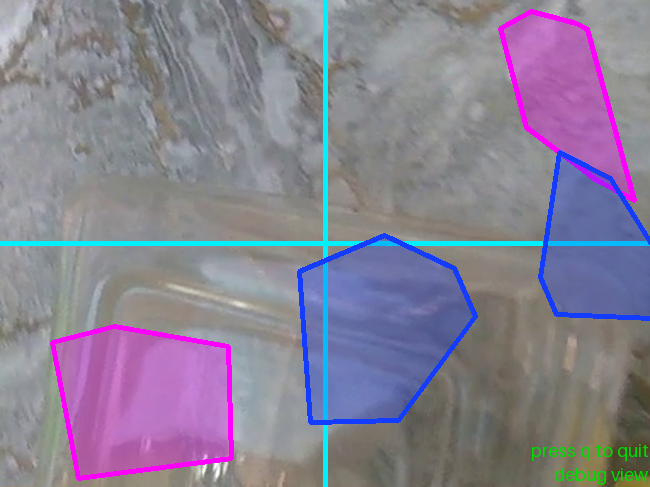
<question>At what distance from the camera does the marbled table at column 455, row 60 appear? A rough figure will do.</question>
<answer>About 4 in</answer>
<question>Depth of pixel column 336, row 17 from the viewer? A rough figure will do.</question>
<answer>About 5 in</answer>
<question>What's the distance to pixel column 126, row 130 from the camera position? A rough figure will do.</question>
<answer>About 5 in</answer>
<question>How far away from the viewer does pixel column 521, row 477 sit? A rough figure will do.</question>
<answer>About 4 in</answer>
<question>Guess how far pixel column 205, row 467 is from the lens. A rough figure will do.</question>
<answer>About 5 in</answer>
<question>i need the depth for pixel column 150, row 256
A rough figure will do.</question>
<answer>About 5 in</answer>
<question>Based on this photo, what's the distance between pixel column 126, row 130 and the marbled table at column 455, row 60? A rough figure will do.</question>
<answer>About 3 in</answer>
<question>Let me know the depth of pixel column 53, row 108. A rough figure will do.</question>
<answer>About 6 in</answer>
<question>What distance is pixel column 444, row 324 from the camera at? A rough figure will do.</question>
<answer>About 4 in</answer>
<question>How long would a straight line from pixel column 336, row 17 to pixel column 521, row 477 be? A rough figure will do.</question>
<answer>About 3 in</answer>
